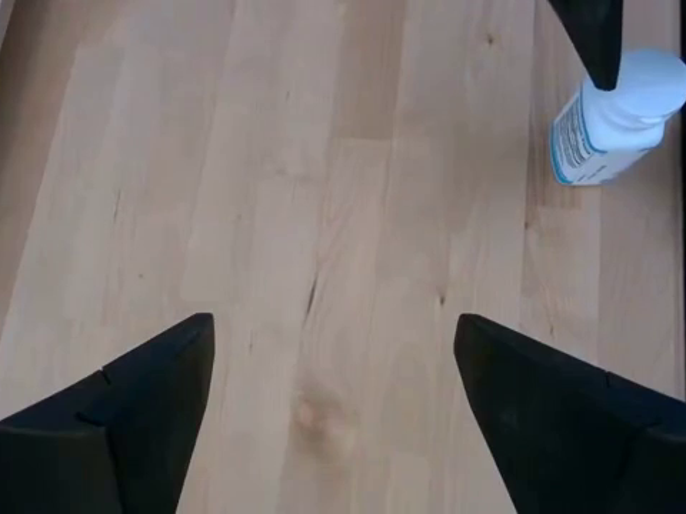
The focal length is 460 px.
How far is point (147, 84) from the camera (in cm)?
38.7
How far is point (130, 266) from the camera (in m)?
0.35
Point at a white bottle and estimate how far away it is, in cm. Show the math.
Location: (609, 123)
Edge pixels: (586, 77), (645, 153)
Apparent size = sqrt((645 - 586)^2 + (153 - 77)^2) = 96 px
Real size: about 5.3 cm
Depth = focal length * real size / apparent size = 460 * 5.3 / 96 = 25.4 cm
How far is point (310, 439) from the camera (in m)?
0.30
